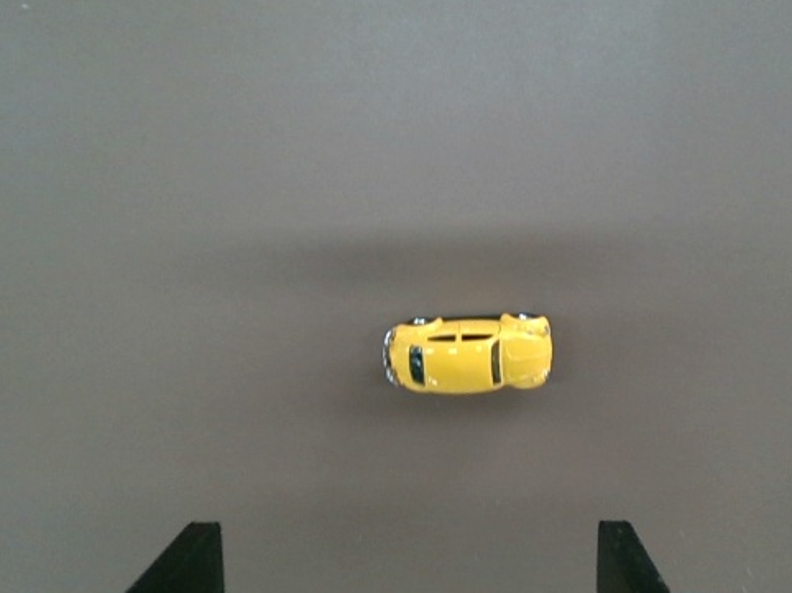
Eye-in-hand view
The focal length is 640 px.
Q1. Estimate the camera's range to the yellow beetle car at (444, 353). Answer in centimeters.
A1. Depth: 39.5 cm.

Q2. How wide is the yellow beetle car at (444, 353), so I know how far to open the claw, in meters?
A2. About 0.049 m across.

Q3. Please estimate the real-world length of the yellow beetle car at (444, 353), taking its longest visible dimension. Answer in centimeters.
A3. Probably 10.9 cm.

